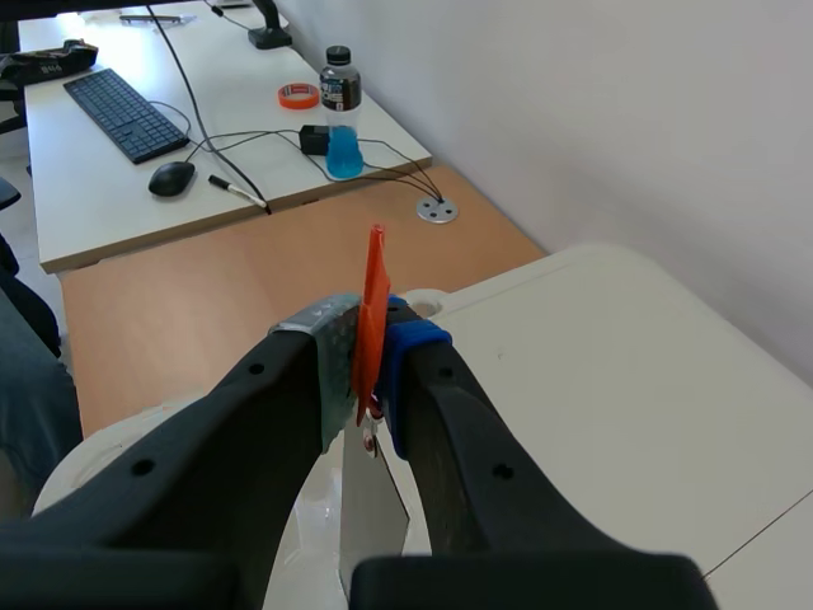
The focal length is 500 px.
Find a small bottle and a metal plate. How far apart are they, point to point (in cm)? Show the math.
Small bottle: at (339, 79), depth ~ 80.6 cm
Metal plate: at (436, 212), depth ~ 90.0 cm
Gap across the image ~ 25.8 cm
Depth gap = 90.0 - 80.6 = 9.4 cm
Distance = sqrt(gap across the image**2 + depth gap**2) = sqrt(25.8**2 + 9.4**2) = 27.5 cm
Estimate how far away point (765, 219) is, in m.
0.521
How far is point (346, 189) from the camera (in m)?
0.941
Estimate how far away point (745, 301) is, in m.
0.573
